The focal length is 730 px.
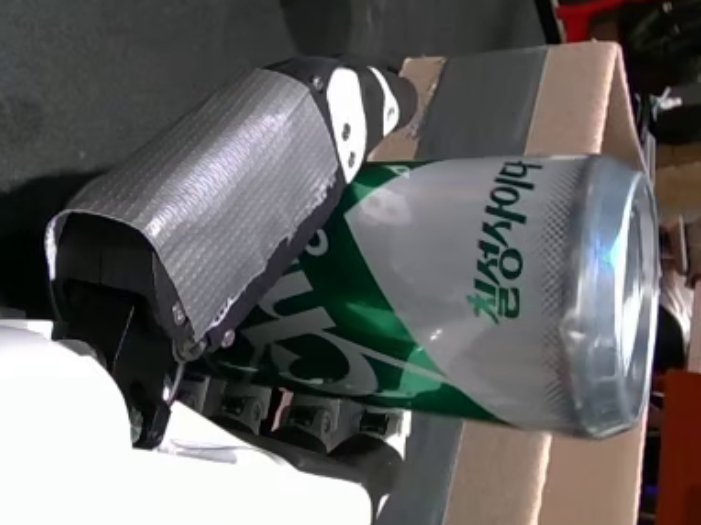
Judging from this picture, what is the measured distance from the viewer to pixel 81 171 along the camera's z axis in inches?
7.22

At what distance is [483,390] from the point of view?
0.129 meters

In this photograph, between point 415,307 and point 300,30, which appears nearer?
point 415,307

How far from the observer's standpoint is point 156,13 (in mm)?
205

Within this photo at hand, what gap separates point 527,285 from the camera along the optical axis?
0.129 meters

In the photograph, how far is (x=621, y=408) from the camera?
12.3 cm

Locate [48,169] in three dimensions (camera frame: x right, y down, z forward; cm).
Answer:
(-7.6, -2.3, 17.5)

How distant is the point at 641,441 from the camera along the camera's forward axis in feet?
1.295

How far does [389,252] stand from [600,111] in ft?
0.580

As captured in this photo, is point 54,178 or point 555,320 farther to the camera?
point 54,178

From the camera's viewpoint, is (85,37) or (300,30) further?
(300,30)

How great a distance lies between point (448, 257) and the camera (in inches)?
5.42

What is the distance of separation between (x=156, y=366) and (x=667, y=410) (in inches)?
52.57

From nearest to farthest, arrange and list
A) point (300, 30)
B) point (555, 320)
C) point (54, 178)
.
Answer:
point (555, 320)
point (54, 178)
point (300, 30)

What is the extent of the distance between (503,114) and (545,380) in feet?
0.638

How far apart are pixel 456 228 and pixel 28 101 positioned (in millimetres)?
108

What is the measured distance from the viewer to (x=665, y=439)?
126.8 centimetres

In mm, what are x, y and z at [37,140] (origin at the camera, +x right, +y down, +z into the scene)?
(-78, -30, 172)

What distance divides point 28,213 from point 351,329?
0.086 metres

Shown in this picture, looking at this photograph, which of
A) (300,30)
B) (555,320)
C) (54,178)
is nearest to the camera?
(555,320)

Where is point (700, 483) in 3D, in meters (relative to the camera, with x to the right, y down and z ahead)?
(0.550, 0.349, 1.208)

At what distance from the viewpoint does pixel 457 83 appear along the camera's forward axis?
31.7 centimetres

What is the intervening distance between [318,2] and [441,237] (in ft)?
0.574
